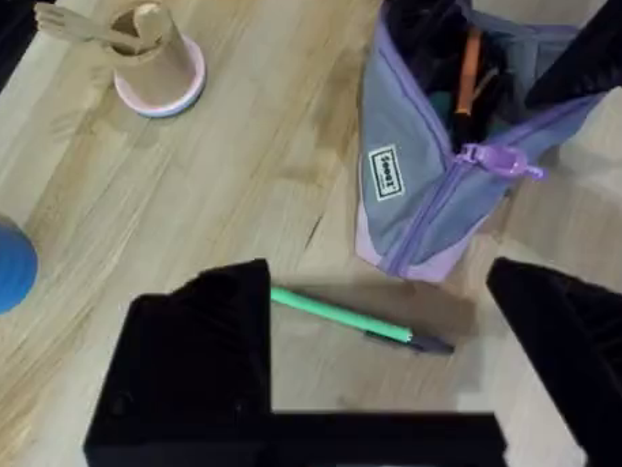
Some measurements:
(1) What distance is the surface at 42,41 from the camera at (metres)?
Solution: 0.445
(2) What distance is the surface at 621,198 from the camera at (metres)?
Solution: 0.406
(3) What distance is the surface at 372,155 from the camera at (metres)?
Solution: 0.359
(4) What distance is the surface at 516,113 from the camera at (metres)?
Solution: 0.376
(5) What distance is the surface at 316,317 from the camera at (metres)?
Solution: 0.383
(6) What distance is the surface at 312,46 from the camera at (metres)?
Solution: 0.441
